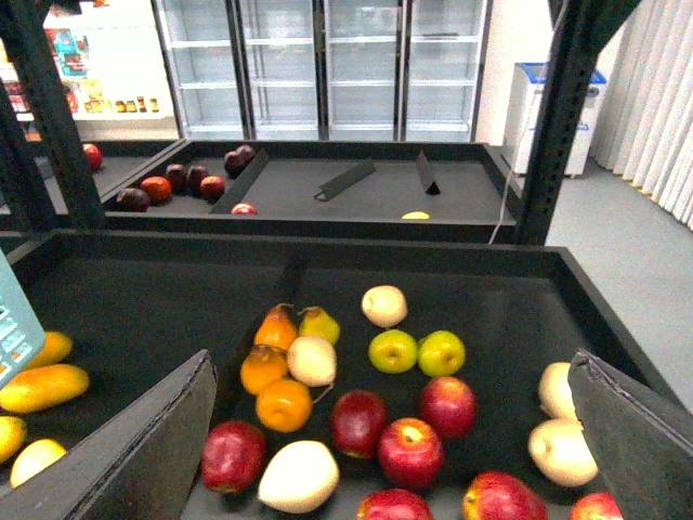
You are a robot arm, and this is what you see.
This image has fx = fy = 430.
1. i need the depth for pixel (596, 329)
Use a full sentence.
The camera sees pixel (596, 329) at a depth of 76.0cm.
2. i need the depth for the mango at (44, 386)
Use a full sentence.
The camera sees the mango at (44, 386) at a depth of 61.8cm.
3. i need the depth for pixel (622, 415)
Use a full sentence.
The camera sees pixel (622, 415) at a depth of 8.3cm.
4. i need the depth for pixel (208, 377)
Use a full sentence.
The camera sees pixel (208, 377) at a depth of 9.7cm.
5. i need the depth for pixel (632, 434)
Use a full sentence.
The camera sees pixel (632, 434) at a depth of 8.0cm.
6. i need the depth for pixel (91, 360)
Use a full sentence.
The camera sees pixel (91, 360) at a depth of 72.8cm.
